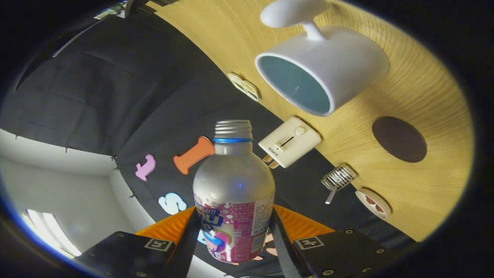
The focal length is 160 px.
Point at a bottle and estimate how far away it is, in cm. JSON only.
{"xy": [232, 179], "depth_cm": 10.2}
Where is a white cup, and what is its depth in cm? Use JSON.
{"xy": [322, 66], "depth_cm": 7.0}
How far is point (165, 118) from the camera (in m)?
0.885
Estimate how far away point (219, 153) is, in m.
0.115
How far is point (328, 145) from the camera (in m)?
0.409
